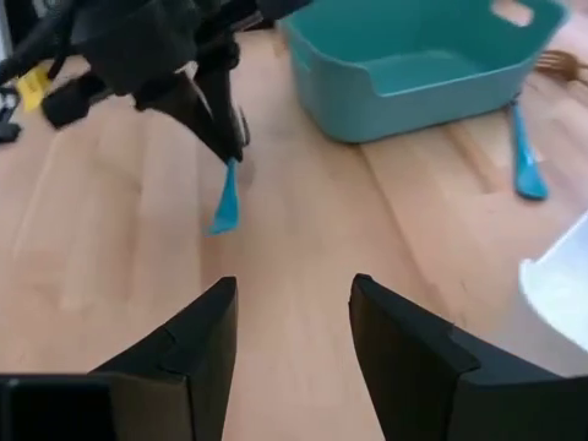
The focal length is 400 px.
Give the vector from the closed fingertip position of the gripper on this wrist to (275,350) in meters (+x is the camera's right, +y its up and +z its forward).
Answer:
(-0.012, -0.053, 0.110)

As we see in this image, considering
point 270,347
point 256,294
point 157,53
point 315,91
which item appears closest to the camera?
point 157,53

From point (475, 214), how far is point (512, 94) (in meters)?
0.135

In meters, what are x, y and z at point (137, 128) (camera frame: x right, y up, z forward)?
(-0.149, 0.088, 0.367)

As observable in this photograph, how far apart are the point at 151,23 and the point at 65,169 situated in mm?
211

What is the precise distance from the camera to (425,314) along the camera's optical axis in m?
0.084

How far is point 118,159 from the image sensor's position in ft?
1.100

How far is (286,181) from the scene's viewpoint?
311 millimetres

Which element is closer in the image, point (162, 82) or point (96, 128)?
point (162, 82)

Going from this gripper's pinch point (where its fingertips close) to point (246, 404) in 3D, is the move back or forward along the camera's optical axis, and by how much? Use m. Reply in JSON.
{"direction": "forward", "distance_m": 0.090}

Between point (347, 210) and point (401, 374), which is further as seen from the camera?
point (347, 210)

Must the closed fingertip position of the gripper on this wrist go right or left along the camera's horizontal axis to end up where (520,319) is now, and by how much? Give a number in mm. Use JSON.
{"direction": "right", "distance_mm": 85}

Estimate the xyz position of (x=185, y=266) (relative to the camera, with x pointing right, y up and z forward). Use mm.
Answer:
(-72, -30, 259)

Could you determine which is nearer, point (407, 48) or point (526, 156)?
point (526, 156)

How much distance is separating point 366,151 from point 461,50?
0.587 ft

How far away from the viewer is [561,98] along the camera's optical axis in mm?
380

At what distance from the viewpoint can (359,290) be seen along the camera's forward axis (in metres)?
0.099

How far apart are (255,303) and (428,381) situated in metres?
0.178

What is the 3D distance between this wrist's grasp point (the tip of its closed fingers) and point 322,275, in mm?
146

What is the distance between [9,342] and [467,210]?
1.016 ft

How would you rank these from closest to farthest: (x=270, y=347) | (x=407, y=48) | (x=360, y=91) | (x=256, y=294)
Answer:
(x=270, y=347) → (x=256, y=294) → (x=360, y=91) → (x=407, y=48)

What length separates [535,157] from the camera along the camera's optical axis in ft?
1.067

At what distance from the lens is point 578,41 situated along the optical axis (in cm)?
45.2

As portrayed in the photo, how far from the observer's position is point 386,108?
308mm

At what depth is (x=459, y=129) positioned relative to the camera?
35.1cm

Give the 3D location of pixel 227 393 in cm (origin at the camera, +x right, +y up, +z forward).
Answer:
(-1.5, -4.0, 8.9)

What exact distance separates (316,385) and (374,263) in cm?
8.7
